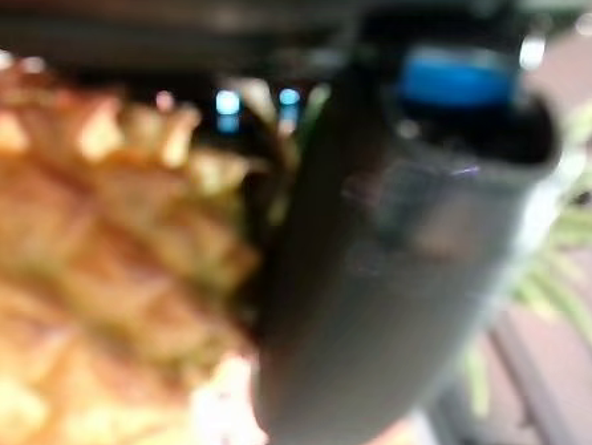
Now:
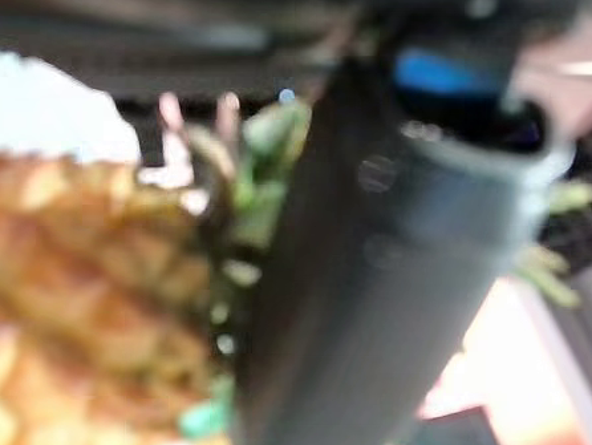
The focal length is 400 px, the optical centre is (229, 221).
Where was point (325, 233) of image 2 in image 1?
on the gripper
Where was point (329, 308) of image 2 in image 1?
on the gripper
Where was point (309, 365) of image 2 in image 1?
on the gripper
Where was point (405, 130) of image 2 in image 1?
on the gripper
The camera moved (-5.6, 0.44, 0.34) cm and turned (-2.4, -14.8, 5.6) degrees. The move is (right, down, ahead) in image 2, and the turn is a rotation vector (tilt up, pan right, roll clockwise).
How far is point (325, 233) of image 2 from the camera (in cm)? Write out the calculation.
In image 1: it moves with the camera, so can't triangulate
Depth by eye ≈ 5.3 cm
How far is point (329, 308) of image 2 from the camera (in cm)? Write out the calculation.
In image 1: it moves with the camera, so can't triangulate
Depth by eye ≈ 5.5 cm
